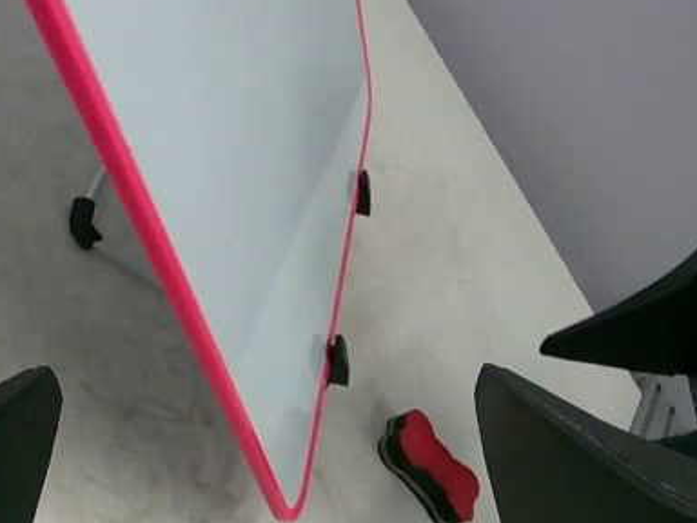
Query: closer one? the spot at pixel 271,227 / the spot at pixel 449,4
Result: the spot at pixel 271,227
Query: Please tell me the depth of the spot at pixel 485,491 as seen from the camera.
Result: 48.7 cm
Query: Tell me how far into the scene the spot at pixel 438,233 sits, measured from the camera.
Result: 61.6 cm
Query: Estimate the true distance between the spot at pixel 218,229 and the spot at pixel 438,233.
Result: 40.8 cm
Query: is the spot at pixel 133,204 further away than 38 cm from cam
Reply YES or NO.
Result: NO
Query: Which is further into the scene, the spot at pixel 554,511 or the spot at pixel 218,229?
Result: the spot at pixel 218,229
Query: If you stretched a string from the spot at pixel 449,4 straight to the spot at pixel 485,491, how long would it be?
Result: 57.2 cm
